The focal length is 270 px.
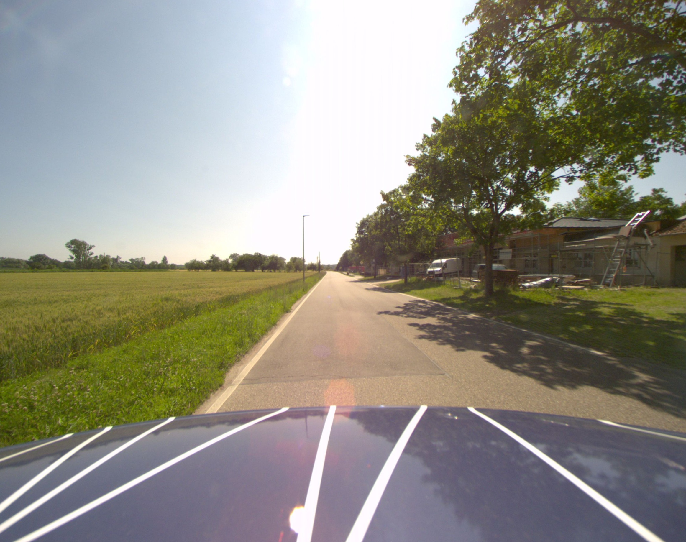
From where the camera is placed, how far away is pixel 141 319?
660 centimetres

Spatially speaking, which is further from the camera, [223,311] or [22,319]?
[223,311]

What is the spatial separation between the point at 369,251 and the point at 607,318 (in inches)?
1291

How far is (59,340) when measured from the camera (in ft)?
15.2

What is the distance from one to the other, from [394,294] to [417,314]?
7.66 meters

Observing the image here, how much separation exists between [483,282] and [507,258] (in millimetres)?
20434

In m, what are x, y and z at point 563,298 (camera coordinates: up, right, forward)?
(-1.19, 9.43, 11.89)

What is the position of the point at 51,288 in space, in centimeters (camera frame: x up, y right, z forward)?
(-127, -2159, 1908)

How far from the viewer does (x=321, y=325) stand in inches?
317

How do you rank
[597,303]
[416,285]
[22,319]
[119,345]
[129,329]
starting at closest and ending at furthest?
[119,345]
[129,329]
[22,319]
[597,303]
[416,285]

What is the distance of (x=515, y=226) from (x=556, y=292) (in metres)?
4.95

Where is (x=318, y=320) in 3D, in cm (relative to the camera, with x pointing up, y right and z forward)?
(-166, -82, 887)

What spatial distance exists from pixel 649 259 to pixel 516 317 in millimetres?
17394

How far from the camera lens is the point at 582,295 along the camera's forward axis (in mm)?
12422

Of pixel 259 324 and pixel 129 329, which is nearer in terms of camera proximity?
pixel 129 329

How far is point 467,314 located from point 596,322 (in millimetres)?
3347

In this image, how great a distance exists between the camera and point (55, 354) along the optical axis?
14.1ft

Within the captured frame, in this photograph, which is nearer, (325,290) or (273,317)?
(273,317)

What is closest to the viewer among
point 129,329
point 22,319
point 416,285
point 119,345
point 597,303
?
point 119,345

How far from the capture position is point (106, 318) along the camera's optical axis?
20.9 ft

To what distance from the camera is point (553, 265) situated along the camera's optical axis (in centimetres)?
2658

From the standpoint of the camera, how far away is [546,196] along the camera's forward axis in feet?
45.3

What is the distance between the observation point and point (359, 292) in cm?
1806
